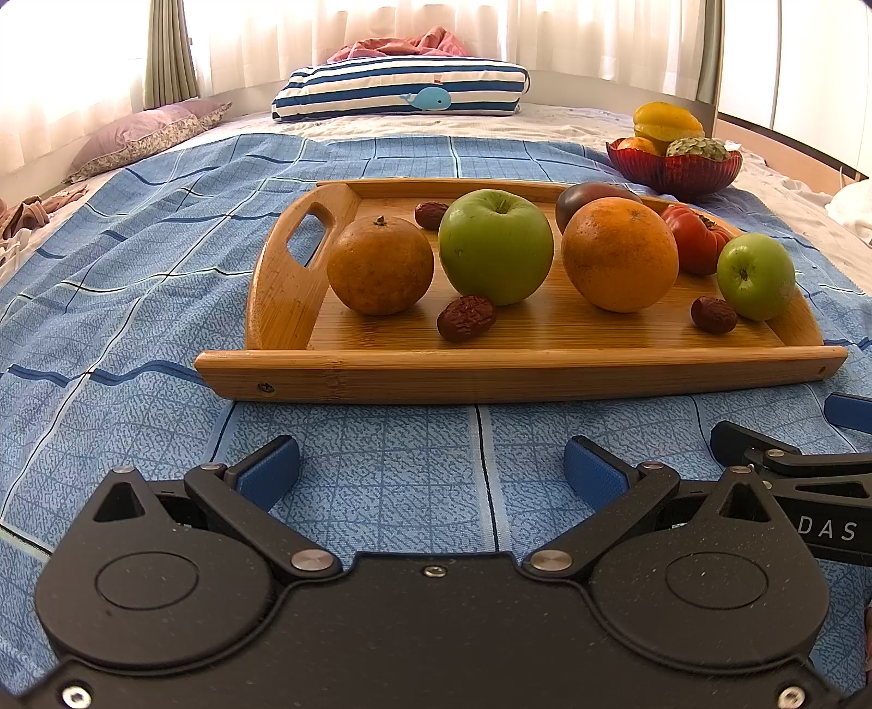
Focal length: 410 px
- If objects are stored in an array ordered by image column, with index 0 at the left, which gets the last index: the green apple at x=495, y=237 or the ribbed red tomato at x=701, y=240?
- The ribbed red tomato.
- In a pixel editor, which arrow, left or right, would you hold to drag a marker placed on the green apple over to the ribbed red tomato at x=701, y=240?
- Right.
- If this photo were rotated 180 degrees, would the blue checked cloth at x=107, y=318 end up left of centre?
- No.
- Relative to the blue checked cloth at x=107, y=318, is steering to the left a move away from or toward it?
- Toward.
